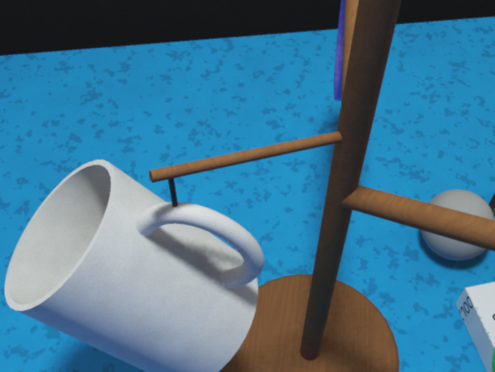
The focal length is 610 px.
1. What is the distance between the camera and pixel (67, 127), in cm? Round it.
about 65 cm
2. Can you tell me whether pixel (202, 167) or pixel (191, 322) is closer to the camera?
pixel (202, 167)
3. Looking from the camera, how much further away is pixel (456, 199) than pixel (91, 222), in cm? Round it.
about 17 cm
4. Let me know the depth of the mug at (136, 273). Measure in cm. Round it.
about 28 cm
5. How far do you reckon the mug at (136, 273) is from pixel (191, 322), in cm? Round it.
about 4 cm
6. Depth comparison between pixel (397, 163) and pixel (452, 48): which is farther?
pixel (452, 48)
